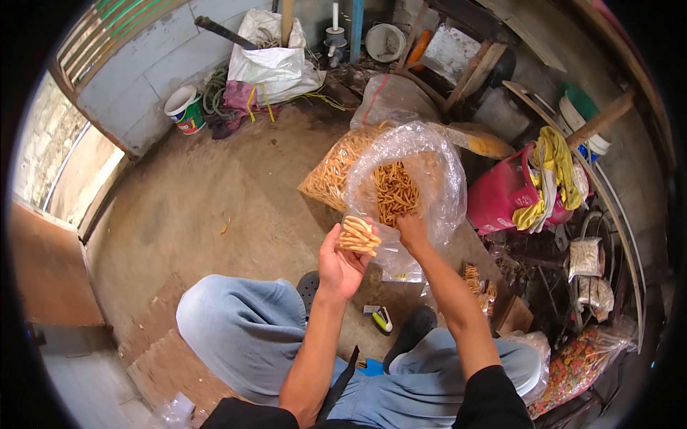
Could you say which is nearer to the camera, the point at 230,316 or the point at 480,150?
the point at 230,316

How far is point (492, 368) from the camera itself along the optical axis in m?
0.223

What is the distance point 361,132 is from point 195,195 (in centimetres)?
69.2

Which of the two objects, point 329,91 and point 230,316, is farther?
point 329,91

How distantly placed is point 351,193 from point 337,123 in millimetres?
480

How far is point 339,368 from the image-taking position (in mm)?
404

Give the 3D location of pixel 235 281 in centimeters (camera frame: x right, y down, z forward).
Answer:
(-17.1, 9.0, 29.9)

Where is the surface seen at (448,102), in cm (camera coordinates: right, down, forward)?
(45.2, -53.9, 79.5)

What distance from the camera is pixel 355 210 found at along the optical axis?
53.2 cm

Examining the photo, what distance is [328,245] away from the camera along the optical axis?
0.368 meters

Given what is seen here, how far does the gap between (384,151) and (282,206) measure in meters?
0.431

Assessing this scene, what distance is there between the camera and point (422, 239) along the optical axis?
51.5 cm

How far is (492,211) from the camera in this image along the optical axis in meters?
0.612

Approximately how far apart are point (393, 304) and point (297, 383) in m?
0.478

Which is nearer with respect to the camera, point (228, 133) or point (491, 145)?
point (491, 145)

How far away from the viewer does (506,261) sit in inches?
31.45

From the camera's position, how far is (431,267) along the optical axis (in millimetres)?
444

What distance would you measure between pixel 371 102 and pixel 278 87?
0.407 meters

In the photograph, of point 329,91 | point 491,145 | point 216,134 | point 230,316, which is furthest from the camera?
point 329,91

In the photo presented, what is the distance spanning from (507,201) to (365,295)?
0.551 metres

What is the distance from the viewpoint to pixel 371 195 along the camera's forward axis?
58.1 centimetres

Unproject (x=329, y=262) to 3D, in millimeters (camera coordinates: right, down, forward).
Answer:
(-28, 65, 359)

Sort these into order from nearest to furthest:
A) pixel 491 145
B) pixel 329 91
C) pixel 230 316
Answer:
pixel 230 316
pixel 491 145
pixel 329 91
